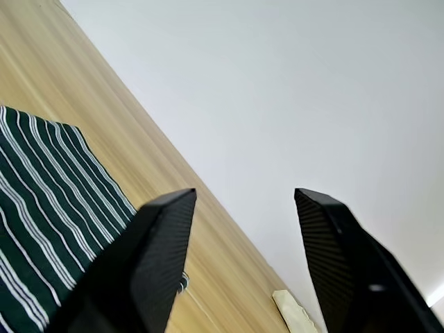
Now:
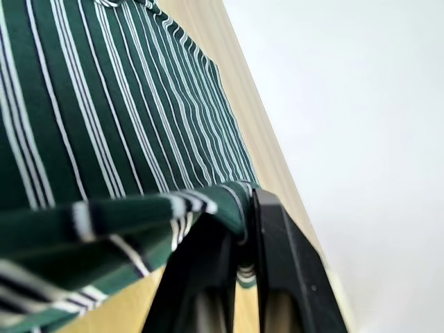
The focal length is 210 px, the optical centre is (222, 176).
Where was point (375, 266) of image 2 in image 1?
hidden
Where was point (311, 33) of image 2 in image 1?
[186, 60]
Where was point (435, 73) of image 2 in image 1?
[301, 78]
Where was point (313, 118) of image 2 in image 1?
[215, 140]
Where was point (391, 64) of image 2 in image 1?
[264, 77]
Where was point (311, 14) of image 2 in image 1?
[181, 43]
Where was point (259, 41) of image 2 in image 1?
[138, 75]
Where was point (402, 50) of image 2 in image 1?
[269, 63]
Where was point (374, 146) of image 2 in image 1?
[274, 152]
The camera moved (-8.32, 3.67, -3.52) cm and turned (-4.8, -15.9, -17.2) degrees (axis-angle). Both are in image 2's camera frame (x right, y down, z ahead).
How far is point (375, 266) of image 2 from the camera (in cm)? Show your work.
In image 1: hidden, so can't triangulate
Estimated depth ~ 61.2 cm
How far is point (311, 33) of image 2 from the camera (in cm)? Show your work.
In image 1: (186, 60)
Lens distortion: small
With the camera's turn undone = (186, 60) rotated by (4.8, 15.9, 17.2) degrees = (285, 37)
Disparity in x = 285 - 311 = -26 px
Pixels from centre = 285 - 222 = 63 px
Depth = (focal length * move right - pixels from centre * move ahead) / disparity = (210 * (-8.32) - 63 * (-3.52)) / (-26) = (-1747.2 - (-221.76)) / (-26) = -1525.44 / (-26) = 58.7 cm
